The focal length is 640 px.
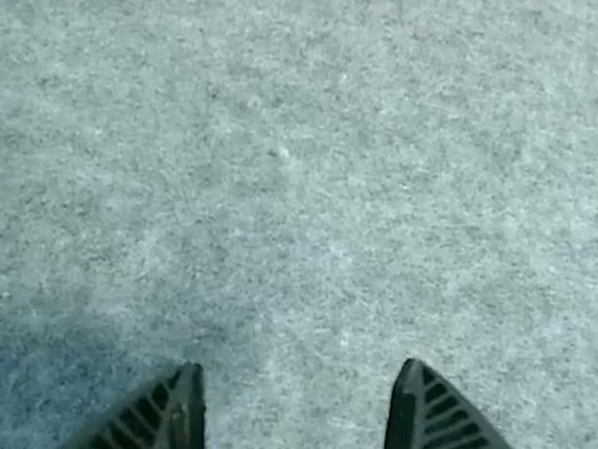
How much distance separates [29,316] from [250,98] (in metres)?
0.104

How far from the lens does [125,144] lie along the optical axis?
20.5 cm

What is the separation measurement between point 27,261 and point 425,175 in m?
0.130

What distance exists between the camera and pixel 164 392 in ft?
0.386

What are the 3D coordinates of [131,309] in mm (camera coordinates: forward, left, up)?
(178, 47, -24)

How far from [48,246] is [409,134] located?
12.7 centimetres

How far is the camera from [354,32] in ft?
0.829

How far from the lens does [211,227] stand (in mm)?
197

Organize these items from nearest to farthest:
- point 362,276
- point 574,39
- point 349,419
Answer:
point 349,419 < point 362,276 < point 574,39

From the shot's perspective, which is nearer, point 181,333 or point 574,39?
point 181,333

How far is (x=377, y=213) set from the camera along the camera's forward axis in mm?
211

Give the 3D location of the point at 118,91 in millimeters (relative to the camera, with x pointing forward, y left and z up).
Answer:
(215, 60, 44)

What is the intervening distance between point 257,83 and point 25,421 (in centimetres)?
13.4

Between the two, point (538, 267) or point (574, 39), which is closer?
point (538, 267)

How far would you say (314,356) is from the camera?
182mm

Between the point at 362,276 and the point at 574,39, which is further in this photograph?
the point at 574,39

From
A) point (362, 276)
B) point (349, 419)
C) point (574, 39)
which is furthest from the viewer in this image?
point (574, 39)

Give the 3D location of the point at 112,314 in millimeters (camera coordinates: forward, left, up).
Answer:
(176, 52, -25)

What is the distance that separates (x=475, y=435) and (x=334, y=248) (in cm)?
10.3

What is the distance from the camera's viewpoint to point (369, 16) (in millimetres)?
259

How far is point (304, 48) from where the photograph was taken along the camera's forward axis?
0.798 ft

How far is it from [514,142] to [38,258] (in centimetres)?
16.7

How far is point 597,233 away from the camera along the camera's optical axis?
22.5 cm
